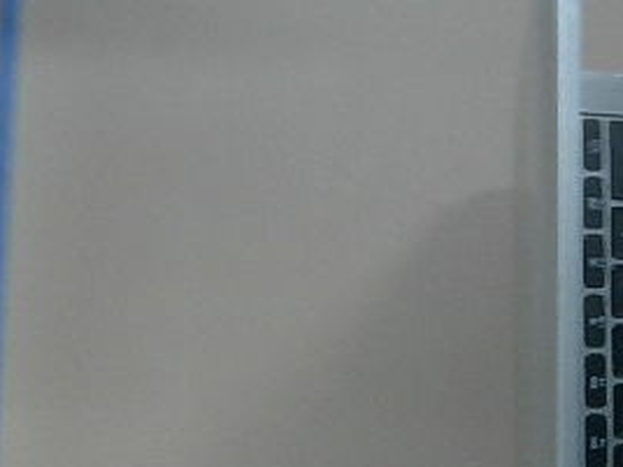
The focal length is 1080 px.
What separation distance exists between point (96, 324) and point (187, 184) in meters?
0.064

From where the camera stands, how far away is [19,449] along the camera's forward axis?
43.8cm

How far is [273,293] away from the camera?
0.423 meters

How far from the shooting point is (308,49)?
0.425m

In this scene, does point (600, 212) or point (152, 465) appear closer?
point (600, 212)

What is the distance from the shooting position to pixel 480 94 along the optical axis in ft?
1.352

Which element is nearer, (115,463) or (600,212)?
(600,212)

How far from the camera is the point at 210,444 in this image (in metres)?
0.424

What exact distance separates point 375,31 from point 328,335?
11.9 centimetres

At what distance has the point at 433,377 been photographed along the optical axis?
40.9 centimetres

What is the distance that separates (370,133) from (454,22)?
0.054m

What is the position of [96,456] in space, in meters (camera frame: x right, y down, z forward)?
(-0.081, 0.085, 0.432)

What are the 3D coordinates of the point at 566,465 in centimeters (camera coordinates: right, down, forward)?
(3.9, 3.6, 16.4)

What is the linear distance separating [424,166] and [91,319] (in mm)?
141

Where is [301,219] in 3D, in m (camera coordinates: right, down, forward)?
(-0.004, -0.005, 0.422)

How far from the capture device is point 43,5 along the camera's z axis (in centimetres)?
44.6

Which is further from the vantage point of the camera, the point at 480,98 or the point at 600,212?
the point at 480,98

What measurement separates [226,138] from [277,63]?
0.035m

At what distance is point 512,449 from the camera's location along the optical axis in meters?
0.402

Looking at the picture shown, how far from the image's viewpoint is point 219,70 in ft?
1.416

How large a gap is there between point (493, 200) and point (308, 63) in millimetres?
90
